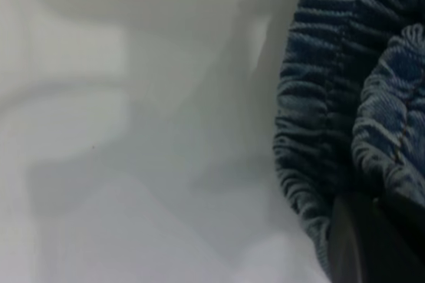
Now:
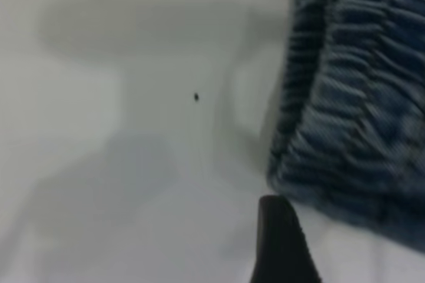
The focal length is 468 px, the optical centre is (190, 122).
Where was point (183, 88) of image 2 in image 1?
out of view
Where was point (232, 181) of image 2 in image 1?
out of view
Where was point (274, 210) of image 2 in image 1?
on the gripper
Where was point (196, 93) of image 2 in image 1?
out of view
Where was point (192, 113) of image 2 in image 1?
out of view
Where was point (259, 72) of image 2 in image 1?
out of view
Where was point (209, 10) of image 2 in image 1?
out of view
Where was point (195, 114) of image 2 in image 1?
out of view
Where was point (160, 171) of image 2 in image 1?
out of view
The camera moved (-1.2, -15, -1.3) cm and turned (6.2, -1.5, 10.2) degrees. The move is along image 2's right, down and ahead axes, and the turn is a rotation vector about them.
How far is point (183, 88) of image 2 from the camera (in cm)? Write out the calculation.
Match in image 1: out of view, so can't triangulate
Depth by eye ≈ 29.6 cm
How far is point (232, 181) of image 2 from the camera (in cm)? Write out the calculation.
Match in image 1: out of view, so can't triangulate
Depth by eye ≈ 29.5 cm
